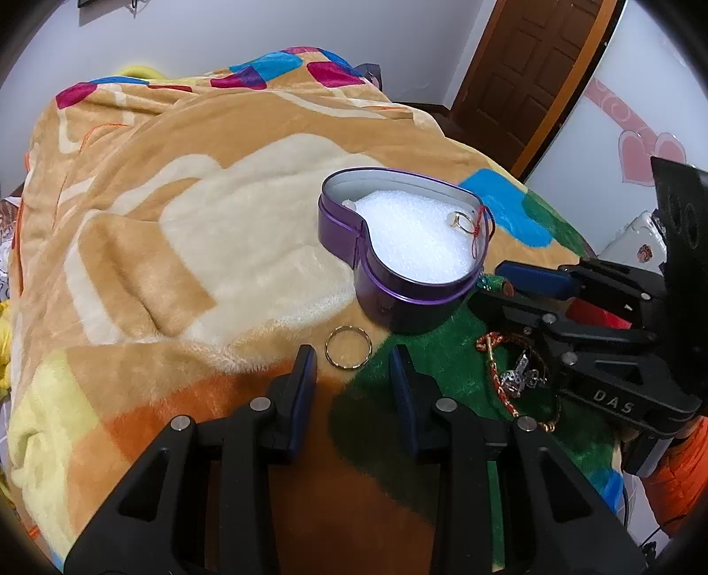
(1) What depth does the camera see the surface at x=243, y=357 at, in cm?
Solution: Roughly 10.4 cm from the viewpoint.
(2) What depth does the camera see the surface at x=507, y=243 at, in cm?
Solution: Roughly 18.5 cm from the viewpoint.
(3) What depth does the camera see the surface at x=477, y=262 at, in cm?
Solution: Roughly 12.1 cm from the viewpoint.
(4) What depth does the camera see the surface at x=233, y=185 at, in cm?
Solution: Roughly 17.0 cm from the viewpoint.
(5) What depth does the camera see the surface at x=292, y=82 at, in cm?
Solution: Roughly 46.1 cm from the viewpoint.
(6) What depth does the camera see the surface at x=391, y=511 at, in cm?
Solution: Roughly 7.2 cm from the viewpoint.
